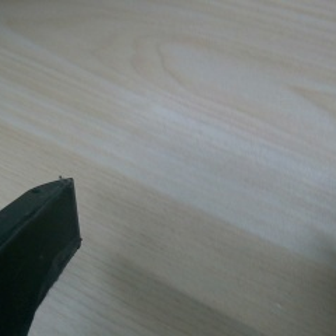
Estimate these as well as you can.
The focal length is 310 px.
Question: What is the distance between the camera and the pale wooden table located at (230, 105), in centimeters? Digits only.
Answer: 13.2

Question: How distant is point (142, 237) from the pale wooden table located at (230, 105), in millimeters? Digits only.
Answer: 67

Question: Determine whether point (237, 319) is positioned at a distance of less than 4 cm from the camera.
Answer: no

